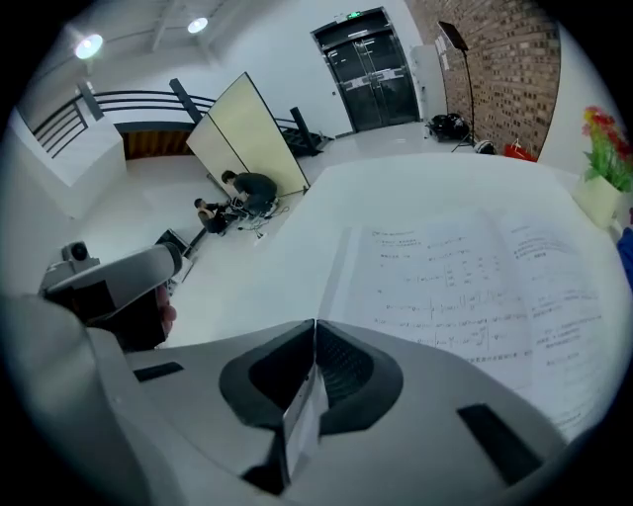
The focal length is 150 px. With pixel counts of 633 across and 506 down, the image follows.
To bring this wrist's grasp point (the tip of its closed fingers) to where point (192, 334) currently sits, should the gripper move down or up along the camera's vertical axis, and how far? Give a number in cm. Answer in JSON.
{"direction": "down", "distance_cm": 93.9}

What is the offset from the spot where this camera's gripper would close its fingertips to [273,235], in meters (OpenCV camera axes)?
(-0.546, -0.222, 1.735)

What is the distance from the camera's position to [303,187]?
7.197ft

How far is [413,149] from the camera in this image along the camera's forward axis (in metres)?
1.861

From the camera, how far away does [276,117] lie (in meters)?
3.746

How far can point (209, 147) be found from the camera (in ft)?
6.259

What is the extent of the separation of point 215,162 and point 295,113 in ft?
7.009

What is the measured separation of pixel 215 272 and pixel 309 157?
3.548 metres

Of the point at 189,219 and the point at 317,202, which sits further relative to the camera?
the point at 189,219

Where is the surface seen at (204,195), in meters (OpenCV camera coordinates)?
(-2.997, -1.431, 3.284)

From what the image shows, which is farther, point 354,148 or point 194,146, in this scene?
point 354,148

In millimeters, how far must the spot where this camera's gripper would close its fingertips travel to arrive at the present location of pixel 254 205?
2192

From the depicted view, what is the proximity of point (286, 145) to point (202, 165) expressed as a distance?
316.0cm

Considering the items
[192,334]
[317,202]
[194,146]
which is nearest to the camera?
[317,202]

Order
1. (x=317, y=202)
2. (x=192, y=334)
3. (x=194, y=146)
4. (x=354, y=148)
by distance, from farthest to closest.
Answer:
(x=354, y=148)
(x=194, y=146)
(x=192, y=334)
(x=317, y=202)

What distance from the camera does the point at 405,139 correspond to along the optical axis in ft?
7.433

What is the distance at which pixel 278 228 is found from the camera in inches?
74.45

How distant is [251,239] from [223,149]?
5.220 feet

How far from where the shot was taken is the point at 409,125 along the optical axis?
2.846m

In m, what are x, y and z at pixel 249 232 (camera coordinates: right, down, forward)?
(-1.039, -0.251, 2.177)

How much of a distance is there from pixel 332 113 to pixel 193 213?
474.2cm

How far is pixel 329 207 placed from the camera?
0.285 m

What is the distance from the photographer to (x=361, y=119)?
11.120ft

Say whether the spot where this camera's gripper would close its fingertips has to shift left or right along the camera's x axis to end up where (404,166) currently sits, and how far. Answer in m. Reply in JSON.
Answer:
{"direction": "right", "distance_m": 0.198}

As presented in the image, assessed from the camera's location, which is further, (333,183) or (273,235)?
(273,235)

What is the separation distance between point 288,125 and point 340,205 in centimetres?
497.8

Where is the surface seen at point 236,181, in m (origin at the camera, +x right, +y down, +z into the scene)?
(-1.083, -0.915, 1.773)
